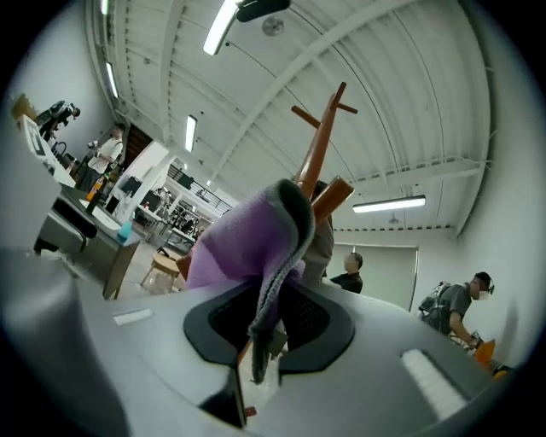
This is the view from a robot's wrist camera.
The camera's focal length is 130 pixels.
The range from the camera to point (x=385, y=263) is 2.45 m.
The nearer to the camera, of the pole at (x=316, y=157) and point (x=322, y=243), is point (x=322, y=243).
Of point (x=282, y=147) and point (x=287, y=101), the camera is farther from point (x=282, y=147).
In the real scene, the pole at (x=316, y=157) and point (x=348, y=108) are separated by 0.37 m, point to point.
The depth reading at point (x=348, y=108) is 0.34 m.
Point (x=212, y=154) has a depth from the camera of 2.94 m.
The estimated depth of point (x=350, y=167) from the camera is 1.82 m.
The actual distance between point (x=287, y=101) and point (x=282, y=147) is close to 0.77 m.
